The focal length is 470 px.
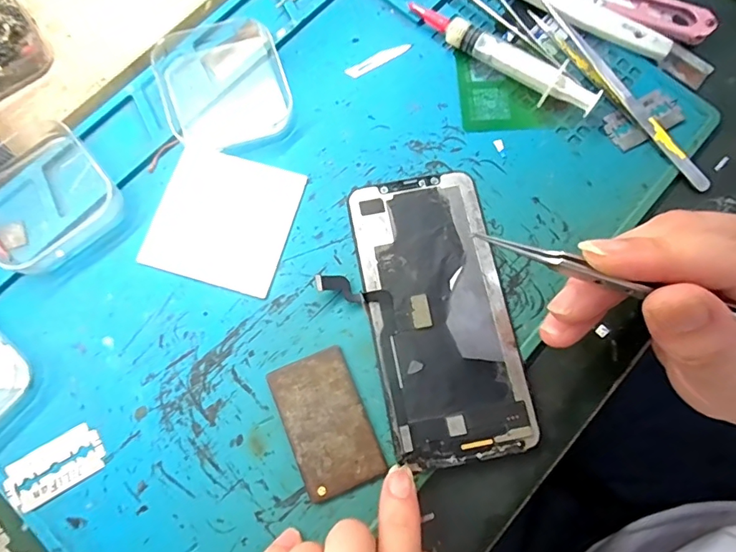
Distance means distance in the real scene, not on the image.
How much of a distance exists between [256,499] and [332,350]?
2.89 inches

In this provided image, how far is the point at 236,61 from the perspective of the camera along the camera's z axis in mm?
258

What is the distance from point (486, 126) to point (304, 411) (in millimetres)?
175

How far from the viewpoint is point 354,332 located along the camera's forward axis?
22.9 centimetres

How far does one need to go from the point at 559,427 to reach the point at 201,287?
0.602 ft

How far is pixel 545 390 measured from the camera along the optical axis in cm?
22.6

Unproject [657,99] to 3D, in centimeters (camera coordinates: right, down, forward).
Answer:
(15.8, -9.6, 25.9)

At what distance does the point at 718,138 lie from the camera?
0.254m

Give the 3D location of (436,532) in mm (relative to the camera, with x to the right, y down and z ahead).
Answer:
(30, 114, 211)

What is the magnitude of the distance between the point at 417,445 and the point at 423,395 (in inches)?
0.88

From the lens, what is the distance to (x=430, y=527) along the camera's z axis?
0.212m

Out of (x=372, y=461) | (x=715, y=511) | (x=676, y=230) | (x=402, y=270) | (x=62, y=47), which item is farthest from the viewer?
(x=715, y=511)

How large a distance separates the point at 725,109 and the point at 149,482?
0.351 metres

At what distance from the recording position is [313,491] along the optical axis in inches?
8.24

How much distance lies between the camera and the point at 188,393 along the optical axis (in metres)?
0.220

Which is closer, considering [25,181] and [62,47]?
[25,181]

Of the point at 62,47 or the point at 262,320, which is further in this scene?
the point at 62,47

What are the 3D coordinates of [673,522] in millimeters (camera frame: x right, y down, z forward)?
(222, 179, 349)

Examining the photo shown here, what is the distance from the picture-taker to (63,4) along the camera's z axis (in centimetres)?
27.1

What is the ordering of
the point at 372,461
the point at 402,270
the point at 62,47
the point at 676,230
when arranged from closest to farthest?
the point at 676,230, the point at 372,461, the point at 402,270, the point at 62,47

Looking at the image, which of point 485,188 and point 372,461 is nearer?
point 372,461

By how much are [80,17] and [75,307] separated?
0.568 feet

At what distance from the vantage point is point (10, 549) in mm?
206
